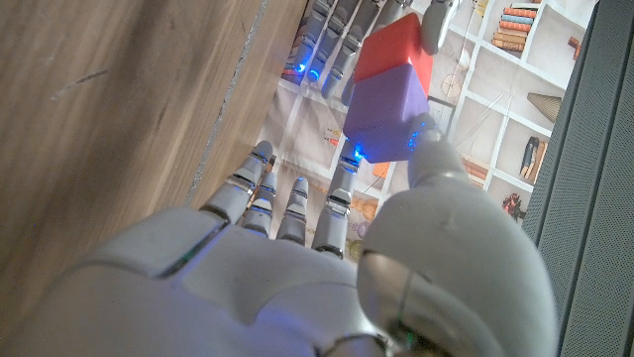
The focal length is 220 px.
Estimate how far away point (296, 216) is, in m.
0.143
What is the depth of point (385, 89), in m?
0.126
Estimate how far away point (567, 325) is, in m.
1.035
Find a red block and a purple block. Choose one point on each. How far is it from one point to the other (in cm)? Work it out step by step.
Red block: at (392, 46), depth ≈ 13.5 cm
Purple block: at (388, 102), depth ≈ 12.2 cm
Difference in the image plane ≈ 3.7 cm
Depth difference = 13.5 - 12.2 = 1.3 cm
Total distance = √(difference in the image plane² + depth difference²) = √(3.7² + 1.3²) = 3.9 cm
